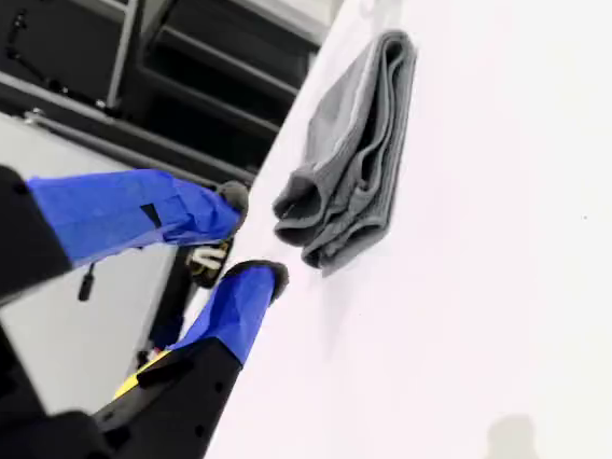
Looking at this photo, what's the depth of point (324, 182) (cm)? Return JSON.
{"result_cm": 32.3}
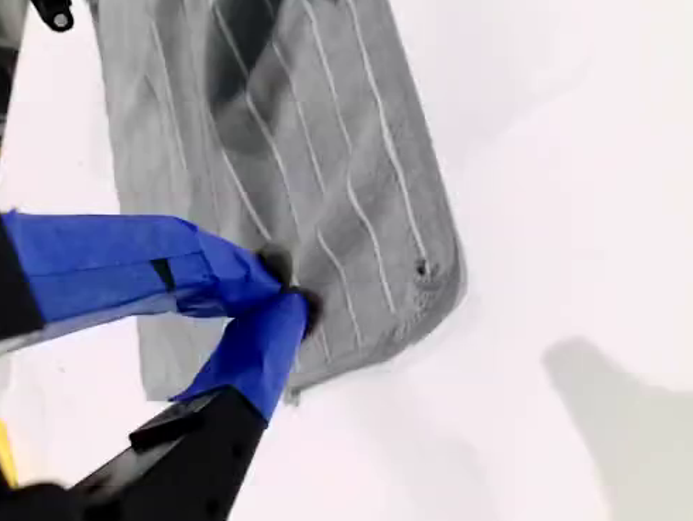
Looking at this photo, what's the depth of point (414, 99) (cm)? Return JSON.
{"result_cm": 26.0}
